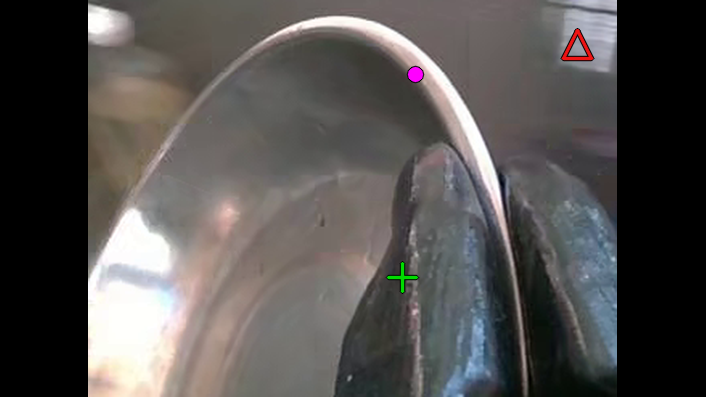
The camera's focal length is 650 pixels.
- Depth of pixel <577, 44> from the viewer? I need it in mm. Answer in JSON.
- {"answer_mm": 181}
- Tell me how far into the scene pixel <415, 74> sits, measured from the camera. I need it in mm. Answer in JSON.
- {"answer_mm": 112}
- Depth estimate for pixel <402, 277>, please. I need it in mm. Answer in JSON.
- {"answer_mm": 68}
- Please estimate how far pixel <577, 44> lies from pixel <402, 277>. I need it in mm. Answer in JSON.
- {"answer_mm": 139}
